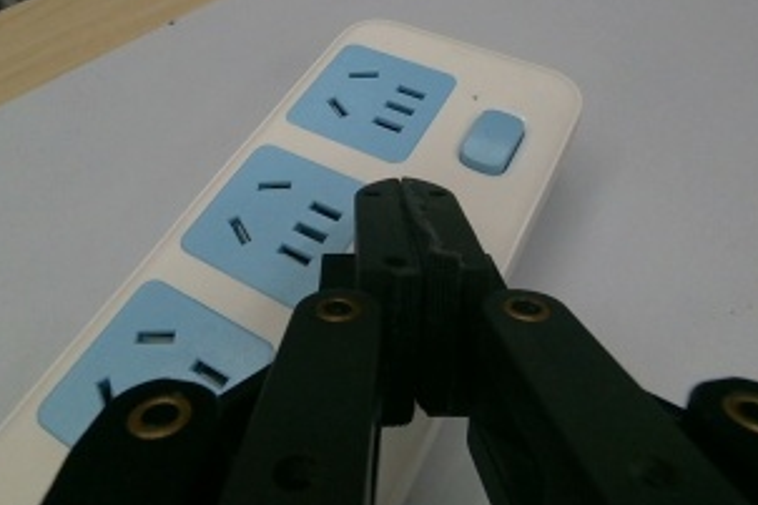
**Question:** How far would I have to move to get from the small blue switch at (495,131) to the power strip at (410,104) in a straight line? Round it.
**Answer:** 2cm.

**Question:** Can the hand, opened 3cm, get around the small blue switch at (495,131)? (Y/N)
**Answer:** Y.

